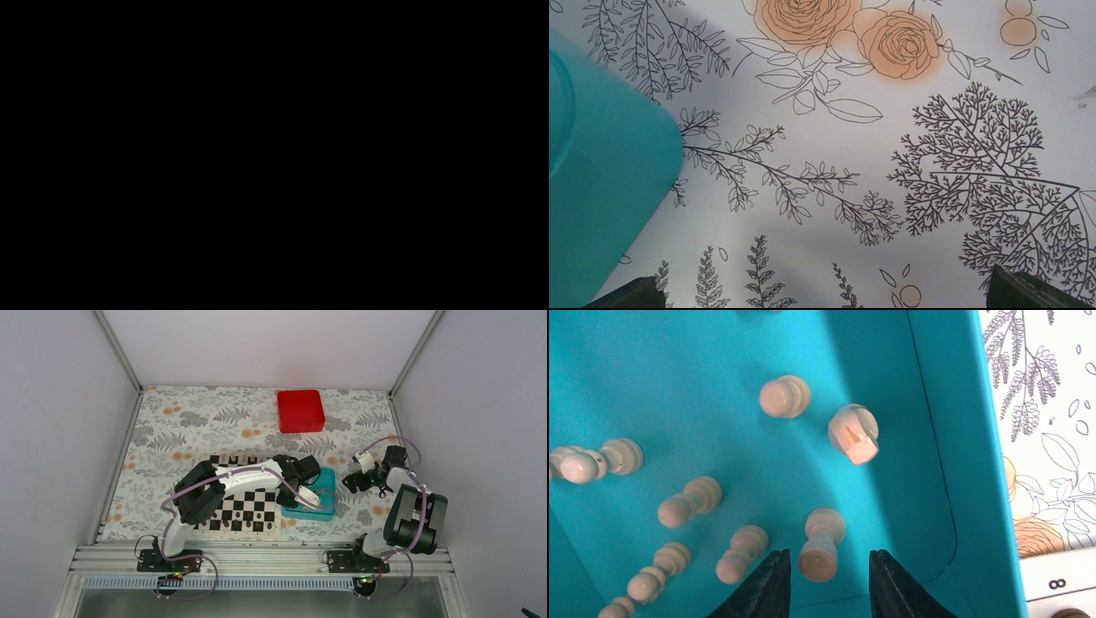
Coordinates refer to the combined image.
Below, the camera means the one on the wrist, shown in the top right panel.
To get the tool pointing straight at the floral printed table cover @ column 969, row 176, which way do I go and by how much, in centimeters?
5cm right; 2cm up
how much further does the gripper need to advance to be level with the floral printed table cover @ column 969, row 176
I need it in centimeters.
4cm
